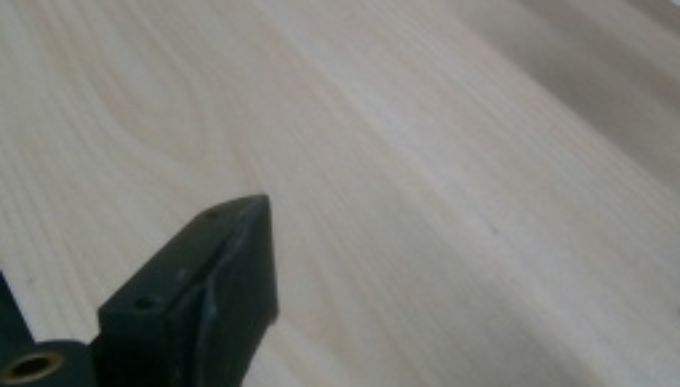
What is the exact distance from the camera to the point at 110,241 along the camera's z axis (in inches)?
6.95

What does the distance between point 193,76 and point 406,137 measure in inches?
3.06

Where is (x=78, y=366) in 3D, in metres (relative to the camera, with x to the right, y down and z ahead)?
(-0.028, 0.019, 0.068)

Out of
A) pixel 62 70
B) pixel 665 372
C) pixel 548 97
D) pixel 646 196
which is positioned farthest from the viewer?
pixel 62 70

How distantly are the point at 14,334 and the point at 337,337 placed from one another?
0.513 feet

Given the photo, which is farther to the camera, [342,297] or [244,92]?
[244,92]

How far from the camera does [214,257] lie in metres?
0.08

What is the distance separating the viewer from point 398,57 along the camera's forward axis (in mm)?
189

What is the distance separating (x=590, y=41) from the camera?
17.8 centimetres

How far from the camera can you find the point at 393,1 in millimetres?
202

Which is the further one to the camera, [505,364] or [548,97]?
[548,97]

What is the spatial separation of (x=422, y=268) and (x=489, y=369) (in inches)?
1.23

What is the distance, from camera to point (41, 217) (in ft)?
0.61

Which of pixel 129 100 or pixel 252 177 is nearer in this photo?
pixel 252 177

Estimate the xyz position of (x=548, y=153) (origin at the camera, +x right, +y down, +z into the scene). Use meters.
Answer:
(0.060, -0.012, 0.161)

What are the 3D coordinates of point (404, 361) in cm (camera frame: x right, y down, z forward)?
(1.6, 4.2, 14.2)

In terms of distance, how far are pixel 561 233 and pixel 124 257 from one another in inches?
4.79

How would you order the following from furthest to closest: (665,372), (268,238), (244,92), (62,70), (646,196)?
(62,70) > (244,92) > (646,196) > (665,372) > (268,238)

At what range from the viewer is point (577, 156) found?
0.16m

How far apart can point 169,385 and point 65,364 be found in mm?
11

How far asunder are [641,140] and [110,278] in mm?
155

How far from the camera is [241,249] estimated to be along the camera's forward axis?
0.09 meters

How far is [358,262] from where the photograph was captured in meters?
0.16
